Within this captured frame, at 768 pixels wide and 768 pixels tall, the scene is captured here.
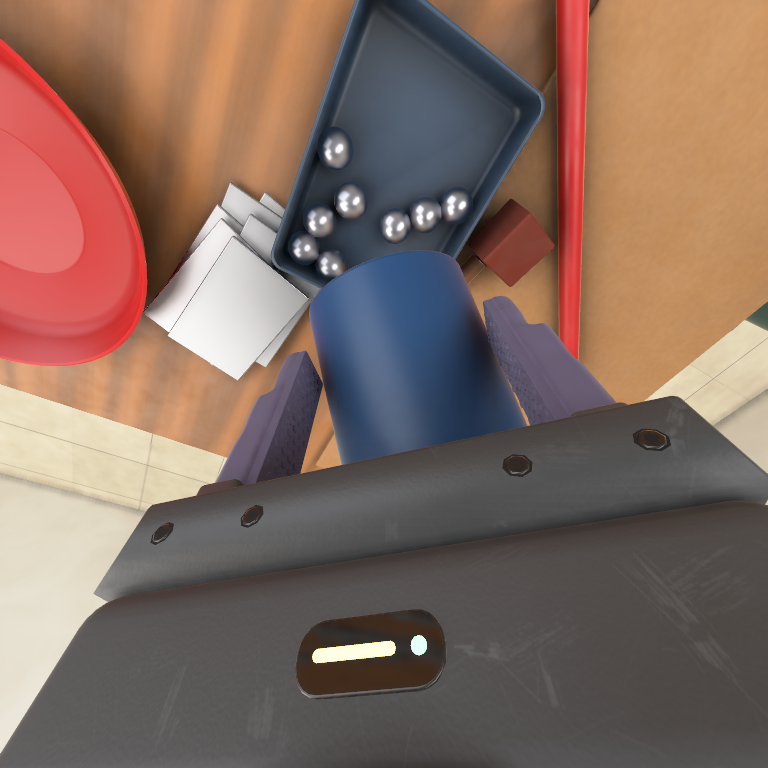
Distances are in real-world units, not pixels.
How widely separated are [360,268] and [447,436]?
0.07 metres

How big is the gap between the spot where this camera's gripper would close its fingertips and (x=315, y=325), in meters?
0.04

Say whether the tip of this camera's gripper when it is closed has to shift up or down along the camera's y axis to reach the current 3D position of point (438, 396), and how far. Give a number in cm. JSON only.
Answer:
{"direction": "down", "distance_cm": 2.2}

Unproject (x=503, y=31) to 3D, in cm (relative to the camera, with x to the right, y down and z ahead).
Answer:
(7.9, -23.4, 22.6)

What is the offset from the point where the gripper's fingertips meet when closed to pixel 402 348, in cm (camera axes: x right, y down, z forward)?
(0.1, 0.4, -2.3)

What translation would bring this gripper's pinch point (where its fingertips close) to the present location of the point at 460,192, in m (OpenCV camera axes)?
(0.052, -0.126, 0.103)

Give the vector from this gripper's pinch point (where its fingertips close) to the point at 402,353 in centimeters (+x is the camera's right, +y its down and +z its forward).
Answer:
(0.1, 0.6, -2.3)

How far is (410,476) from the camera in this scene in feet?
0.20

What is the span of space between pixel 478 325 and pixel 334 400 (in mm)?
69

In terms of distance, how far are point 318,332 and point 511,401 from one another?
0.09m

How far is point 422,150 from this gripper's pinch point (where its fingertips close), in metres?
0.19

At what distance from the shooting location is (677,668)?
0.03 m

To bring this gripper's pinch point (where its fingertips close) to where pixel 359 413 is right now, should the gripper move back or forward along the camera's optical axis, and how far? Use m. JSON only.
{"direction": "back", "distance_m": 0.019}

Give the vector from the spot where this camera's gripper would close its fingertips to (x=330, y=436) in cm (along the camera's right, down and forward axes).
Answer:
(-7.5, 8.5, 29.0)

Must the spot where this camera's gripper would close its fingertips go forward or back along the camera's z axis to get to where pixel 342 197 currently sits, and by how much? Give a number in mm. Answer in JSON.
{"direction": "forward", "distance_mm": 101}

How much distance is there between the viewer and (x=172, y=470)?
5.137ft

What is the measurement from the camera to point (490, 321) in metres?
0.13

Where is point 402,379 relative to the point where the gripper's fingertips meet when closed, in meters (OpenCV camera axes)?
(0.001, 0.015, -0.025)

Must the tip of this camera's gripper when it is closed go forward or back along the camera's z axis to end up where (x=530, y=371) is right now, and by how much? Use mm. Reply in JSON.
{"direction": "back", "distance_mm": 56}

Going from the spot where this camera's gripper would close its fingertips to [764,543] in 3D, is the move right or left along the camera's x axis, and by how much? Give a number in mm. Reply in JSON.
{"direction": "right", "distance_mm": 38}
